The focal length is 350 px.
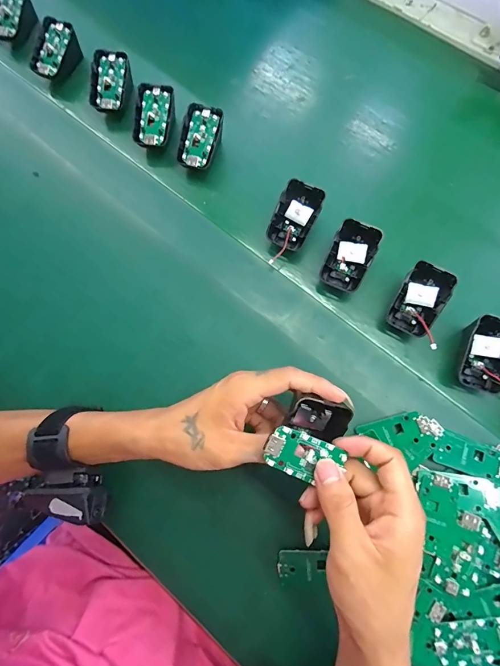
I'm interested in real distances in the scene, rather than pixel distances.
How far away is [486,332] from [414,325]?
0.206 feet

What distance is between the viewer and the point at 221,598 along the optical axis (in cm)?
31.7

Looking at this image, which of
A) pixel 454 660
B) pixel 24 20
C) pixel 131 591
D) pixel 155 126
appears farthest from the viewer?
pixel 24 20

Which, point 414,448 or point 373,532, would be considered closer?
point 373,532

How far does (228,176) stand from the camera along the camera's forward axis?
1.419 ft

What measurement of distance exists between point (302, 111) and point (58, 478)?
1.598ft

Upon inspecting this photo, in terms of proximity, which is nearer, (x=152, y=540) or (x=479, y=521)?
(x=479, y=521)

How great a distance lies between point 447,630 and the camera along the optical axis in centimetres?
28.6

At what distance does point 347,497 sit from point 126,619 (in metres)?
0.28

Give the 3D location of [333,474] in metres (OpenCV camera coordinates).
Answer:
(0.058, 0.099, 0.244)

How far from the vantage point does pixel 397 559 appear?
0.22 metres

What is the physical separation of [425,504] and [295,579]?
130 mm

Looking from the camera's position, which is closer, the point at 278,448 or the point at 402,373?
the point at 278,448

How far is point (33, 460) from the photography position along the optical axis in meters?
0.28

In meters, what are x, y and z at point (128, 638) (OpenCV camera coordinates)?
(-0.116, 0.293, 0.336)

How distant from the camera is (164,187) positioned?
41.6 cm

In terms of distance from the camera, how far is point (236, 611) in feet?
1.02

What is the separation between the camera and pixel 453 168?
48.3cm

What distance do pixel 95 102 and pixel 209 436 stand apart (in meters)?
0.43

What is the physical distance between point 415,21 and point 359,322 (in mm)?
444

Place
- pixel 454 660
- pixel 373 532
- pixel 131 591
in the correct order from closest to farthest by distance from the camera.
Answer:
pixel 373 532 < pixel 454 660 < pixel 131 591

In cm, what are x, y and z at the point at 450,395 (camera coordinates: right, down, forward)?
(20.2, 6.3, 35.2)

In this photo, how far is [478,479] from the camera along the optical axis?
306 mm
